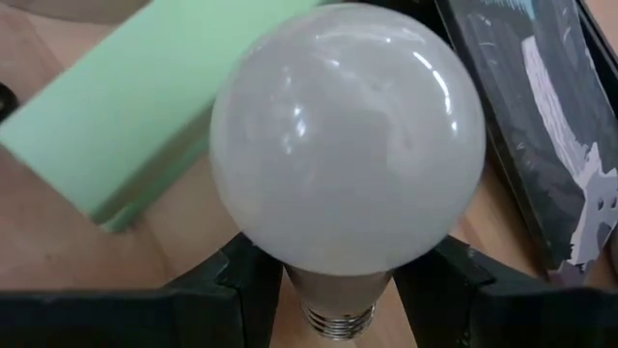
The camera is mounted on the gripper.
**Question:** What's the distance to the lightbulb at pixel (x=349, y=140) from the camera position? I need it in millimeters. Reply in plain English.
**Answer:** The z-distance from the camera to the lightbulb at pixel (x=349, y=140) is 57mm.

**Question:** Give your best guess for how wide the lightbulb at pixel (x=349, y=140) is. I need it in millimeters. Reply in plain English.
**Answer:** The lightbulb at pixel (x=349, y=140) measures 54mm across.

